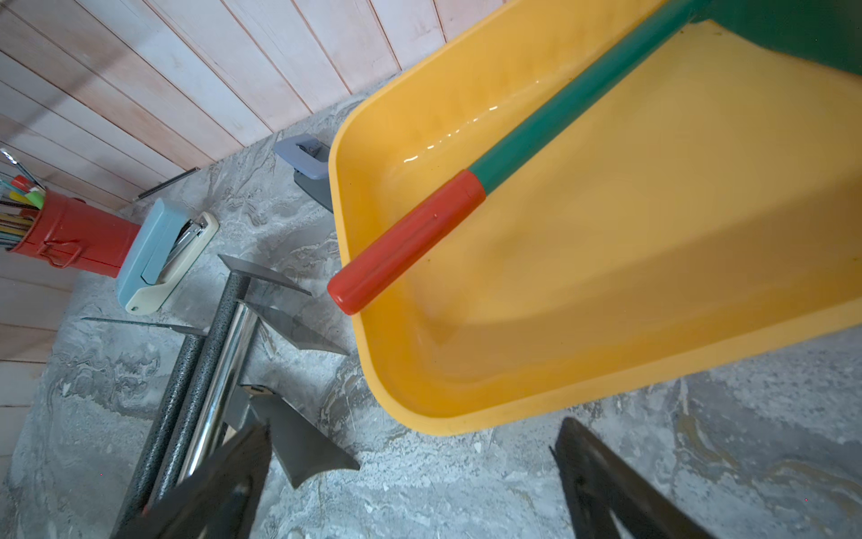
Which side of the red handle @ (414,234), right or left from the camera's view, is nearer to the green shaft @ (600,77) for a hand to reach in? Right.
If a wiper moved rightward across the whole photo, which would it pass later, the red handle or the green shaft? The green shaft.
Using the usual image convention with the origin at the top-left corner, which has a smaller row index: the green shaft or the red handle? The green shaft.
